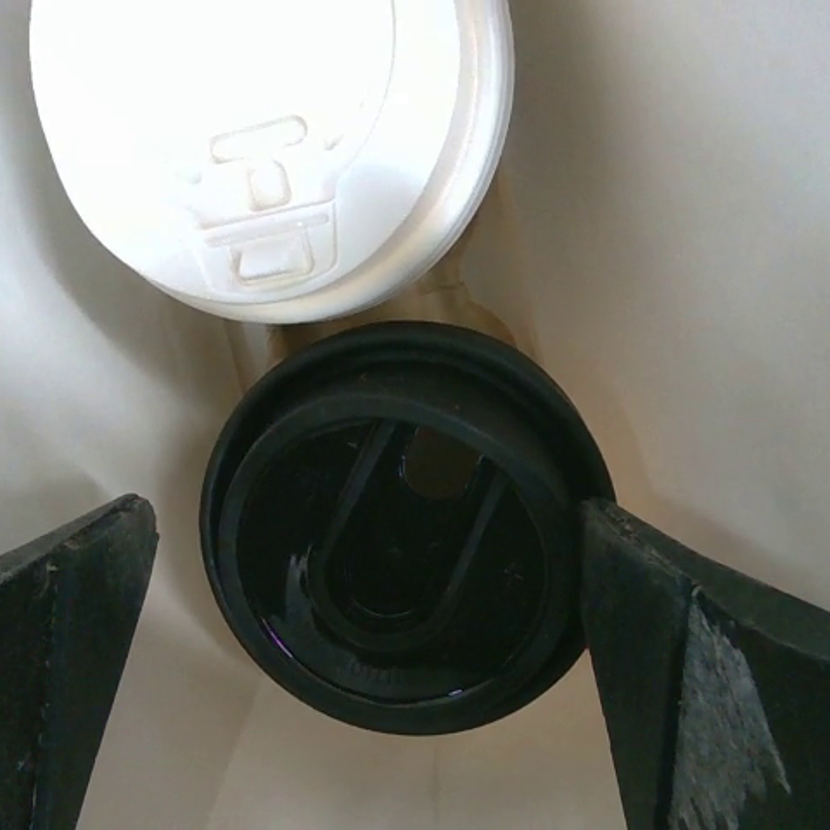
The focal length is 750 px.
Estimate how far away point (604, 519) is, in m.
0.130
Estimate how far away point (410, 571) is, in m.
0.155
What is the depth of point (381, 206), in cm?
12.5
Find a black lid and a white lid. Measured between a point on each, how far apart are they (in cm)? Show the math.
Black lid: at (408, 466), depth ≈ 15.2 cm
White lid: at (275, 130), depth ≈ 12.7 cm
Difference in the image plane ≈ 6.3 cm
Depth difference = 15.2 − 12.7 = 2.5 cm
Distance = √(difference in the image plane² + depth difference²) = √(6.3² + 2.5²) = 6.8 cm
